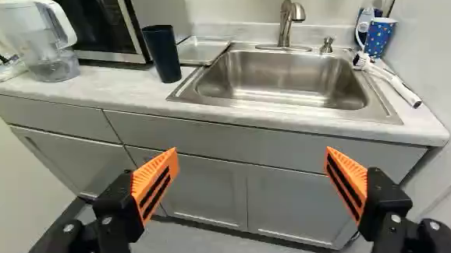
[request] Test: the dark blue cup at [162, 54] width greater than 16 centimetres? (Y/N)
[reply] N.
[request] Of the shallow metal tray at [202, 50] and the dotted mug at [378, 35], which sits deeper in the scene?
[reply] shallow metal tray
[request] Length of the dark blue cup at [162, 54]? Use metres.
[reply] 0.177
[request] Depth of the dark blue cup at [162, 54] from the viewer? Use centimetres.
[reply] 53.5
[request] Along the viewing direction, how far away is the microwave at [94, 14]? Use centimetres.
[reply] 57.9
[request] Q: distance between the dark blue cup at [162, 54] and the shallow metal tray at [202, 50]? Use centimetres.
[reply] 27.9
